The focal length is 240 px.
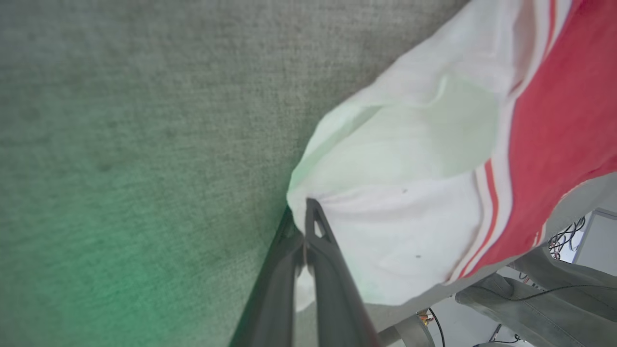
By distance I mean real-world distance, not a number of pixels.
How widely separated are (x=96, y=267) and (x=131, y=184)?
2.8 centimetres

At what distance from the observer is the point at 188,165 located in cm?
6.7

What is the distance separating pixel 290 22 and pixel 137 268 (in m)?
0.085

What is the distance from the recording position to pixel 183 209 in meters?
0.071

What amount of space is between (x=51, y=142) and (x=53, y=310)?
0.054 meters

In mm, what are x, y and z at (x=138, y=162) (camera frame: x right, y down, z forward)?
(-44, -1, 61)

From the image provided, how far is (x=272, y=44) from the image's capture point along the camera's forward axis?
0.063 meters

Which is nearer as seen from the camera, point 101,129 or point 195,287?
point 101,129

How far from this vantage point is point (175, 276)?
0.079 m

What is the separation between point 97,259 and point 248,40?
74 millimetres

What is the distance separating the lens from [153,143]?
0.061 meters

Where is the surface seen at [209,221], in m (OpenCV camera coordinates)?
(-0.032, 0.018, 0.078)

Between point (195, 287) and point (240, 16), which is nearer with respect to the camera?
point (240, 16)

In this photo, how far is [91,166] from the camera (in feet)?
0.185

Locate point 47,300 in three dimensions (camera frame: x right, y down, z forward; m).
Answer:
(-0.076, 0.039, 0.064)

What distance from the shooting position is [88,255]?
2.50 inches

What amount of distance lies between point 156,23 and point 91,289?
0.252 feet

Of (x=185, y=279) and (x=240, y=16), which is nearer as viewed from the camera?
(x=240, y=16)

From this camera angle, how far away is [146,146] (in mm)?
60

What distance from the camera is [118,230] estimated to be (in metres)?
0.065
